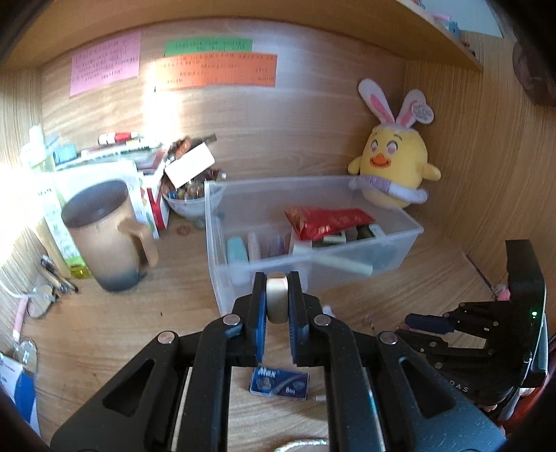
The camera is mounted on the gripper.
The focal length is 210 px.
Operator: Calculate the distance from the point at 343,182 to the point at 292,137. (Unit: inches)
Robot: 5.4 in.
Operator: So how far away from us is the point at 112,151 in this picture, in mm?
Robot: 213 mm.
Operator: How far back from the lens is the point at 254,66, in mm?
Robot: 290 mm.
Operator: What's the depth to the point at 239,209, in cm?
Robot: 31.3 cm.
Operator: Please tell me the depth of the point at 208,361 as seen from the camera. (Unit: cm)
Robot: 5.5 cm.
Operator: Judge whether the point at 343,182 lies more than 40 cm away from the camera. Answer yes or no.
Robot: No.
